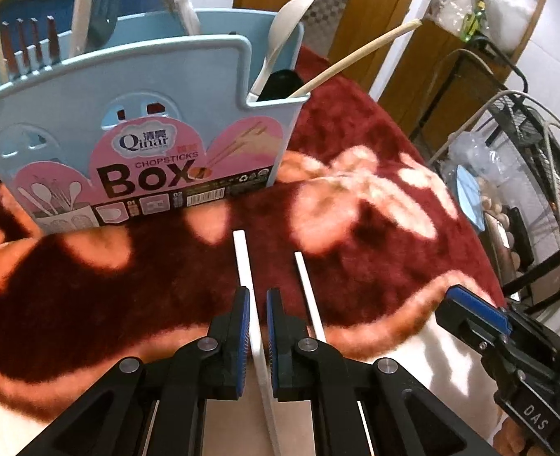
how far away is the spot at (271, 400) from the camera in this shot
Round it. Tell me briefly. Answer: Roughly 11 centimetres.
Let me know the depth of the spot at (195, 100). Round it. Tell me briefly. Answer: Close to 10 centimetres.
What's the difference between how far the spot at (204, 218) is and how far the spot at (269, 306) is from the camera? Round it. Tell me briefly. Answer: Roughly 5 centimetres.
i need the depth for the spot at (105, 167)
Round it. Tell me briefly. Answer: That's 10 centimetres.
How far does the camera sit from the spot at (264, 243)? Round it. Tell me briefly. Answer: Estimated at 16 centimetres.
Let me know the depth of the spot at (242, 229). Round it. Tell me briefly. Answer: Depth: 16 centimetres.
What distance is there between the spot at (242, 229) and the spot at (271, 400)? Round it. Tell me briefly. Answer: Best guess: 10 centimetres.
